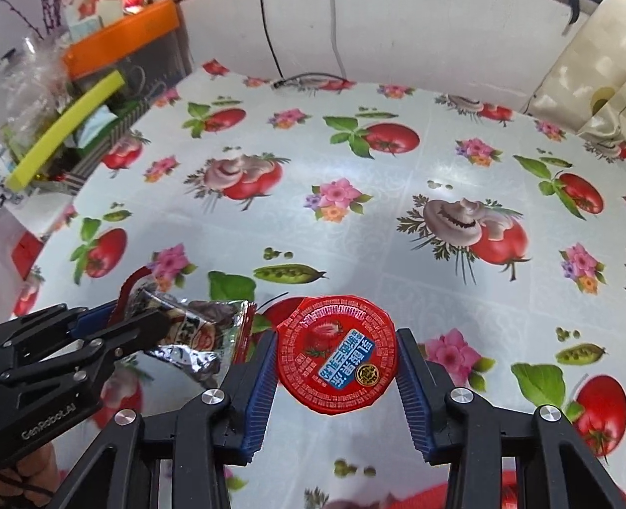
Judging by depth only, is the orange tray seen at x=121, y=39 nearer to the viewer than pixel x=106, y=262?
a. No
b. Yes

a

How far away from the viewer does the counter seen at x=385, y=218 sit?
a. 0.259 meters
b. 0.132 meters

a

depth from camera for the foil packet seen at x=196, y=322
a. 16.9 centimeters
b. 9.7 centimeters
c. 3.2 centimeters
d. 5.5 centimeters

a

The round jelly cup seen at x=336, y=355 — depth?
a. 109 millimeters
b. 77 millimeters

a

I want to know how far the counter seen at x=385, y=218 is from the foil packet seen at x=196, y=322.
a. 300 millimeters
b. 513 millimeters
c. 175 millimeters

c

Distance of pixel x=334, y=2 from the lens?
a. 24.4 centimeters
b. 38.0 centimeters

b

